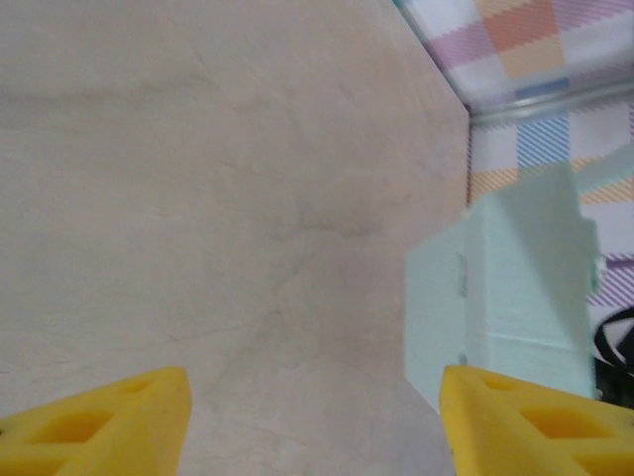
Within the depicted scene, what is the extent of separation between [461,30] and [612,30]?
22.4 cm

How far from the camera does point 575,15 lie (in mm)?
559

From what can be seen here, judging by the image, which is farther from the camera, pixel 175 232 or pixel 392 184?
pixel 392 184

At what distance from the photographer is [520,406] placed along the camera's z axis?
2.73 inches

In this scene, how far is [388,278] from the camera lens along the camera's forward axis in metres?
0.480

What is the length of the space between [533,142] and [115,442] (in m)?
0.870

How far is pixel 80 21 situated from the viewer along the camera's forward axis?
0.694 ft

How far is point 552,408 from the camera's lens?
0.070 meters

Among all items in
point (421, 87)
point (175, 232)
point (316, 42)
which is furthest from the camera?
point (421, 87)

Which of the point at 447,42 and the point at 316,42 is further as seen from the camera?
the point at 447,42

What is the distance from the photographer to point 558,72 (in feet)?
2.247

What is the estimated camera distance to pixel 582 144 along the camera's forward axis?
706mm

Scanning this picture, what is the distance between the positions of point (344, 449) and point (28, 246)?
339 millimetres

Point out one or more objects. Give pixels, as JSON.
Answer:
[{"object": "box", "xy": [515, 297]}]

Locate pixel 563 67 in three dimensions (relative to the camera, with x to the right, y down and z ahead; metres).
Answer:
(0.440, -0.299, 0.672)

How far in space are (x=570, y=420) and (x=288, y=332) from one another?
277 mm

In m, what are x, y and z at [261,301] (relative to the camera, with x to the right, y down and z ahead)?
(-0.040, 0.050, 0.310)

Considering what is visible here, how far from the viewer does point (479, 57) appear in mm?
658
